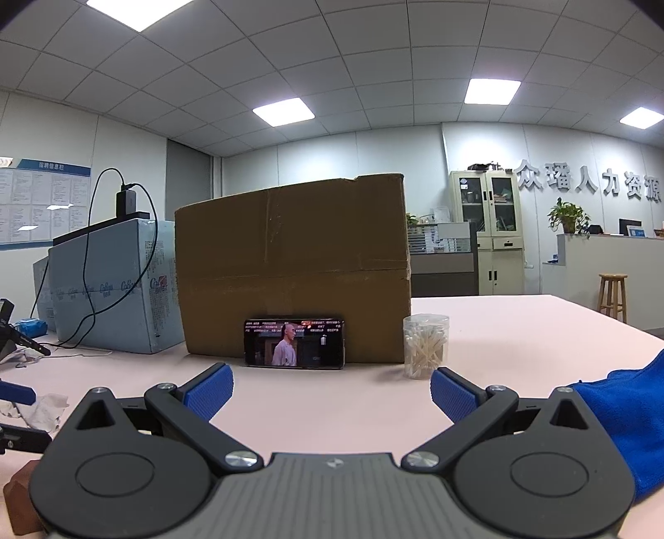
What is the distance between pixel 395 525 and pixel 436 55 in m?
3.181

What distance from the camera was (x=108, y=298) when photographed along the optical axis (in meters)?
0.574

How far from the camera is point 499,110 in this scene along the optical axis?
3113 mm

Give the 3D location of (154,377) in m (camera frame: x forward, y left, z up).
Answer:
(0.439, 0.297, -0.140)

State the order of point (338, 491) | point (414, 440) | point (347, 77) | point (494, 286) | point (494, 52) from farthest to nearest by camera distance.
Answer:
1. point (494, 286)
2. point (347, 77)
3. point (494, 52)
4. point (414, 440)
5. point (338, 491)

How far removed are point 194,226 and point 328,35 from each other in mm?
2395

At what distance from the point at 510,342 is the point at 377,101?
3.562 m

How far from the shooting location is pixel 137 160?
2.936 metres

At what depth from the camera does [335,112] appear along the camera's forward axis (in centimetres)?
343.3

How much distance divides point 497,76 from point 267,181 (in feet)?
11.608

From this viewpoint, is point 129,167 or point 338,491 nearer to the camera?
point 338,491

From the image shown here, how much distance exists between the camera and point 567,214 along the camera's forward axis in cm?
217.6

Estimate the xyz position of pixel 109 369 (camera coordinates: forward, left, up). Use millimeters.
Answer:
(468, 431, -146)

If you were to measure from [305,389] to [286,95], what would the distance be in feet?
11.209

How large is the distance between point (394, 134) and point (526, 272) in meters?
2.633

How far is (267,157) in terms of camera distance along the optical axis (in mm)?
4466

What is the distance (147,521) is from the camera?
0.033 metres

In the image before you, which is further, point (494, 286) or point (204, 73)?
point (494, 286)

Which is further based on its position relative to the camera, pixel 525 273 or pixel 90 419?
pixel 525 273

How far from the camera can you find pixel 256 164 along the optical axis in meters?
4.521

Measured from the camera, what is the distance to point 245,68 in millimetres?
2241

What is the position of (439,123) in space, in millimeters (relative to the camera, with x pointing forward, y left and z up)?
(3770, -1503, 2416)

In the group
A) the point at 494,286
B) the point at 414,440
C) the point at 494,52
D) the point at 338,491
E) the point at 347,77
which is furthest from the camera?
the point at 494,286
